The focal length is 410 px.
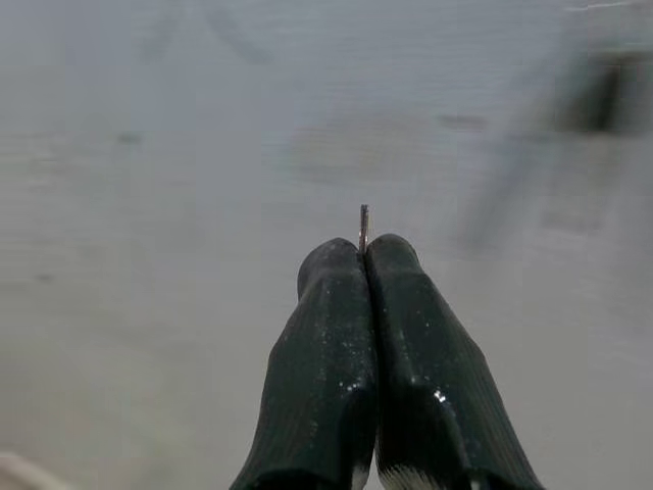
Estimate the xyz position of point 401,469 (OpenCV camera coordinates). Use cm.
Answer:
(1.1, 3.5, 6.1)

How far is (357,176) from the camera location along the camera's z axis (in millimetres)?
245

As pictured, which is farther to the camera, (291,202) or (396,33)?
(291,202)

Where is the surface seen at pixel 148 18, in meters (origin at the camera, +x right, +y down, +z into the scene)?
(-0.112, -0.136, 0.263)

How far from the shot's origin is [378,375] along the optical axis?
0.198 ft

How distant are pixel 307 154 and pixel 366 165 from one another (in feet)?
0.126

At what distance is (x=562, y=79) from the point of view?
0.586ft

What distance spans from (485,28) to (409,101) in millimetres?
47

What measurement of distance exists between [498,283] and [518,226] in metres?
0.036

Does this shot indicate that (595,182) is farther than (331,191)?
No

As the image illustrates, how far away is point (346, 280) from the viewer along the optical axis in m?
0.074

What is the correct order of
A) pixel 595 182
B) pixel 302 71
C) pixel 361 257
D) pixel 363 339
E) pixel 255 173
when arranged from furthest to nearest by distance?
pixel 255 173, pixel 302 71, pixel 595 182, pixel 361 257, pixel 363 339

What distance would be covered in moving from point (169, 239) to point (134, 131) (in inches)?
3.52

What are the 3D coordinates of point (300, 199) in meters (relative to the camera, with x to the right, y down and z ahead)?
(-0.016, -0.022, 0.269)

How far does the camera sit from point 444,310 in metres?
0.068

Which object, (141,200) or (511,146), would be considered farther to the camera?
(141,200)

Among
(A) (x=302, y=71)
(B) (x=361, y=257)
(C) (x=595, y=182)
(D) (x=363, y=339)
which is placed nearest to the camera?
(D) (x=363, y=339)

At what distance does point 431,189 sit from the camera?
228 millimetres

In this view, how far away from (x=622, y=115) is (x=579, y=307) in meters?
0.100

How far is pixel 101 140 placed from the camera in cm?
33.1

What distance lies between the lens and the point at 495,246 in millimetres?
225

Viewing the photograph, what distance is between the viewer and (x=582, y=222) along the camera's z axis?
0.201m

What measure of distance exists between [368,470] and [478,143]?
181mm
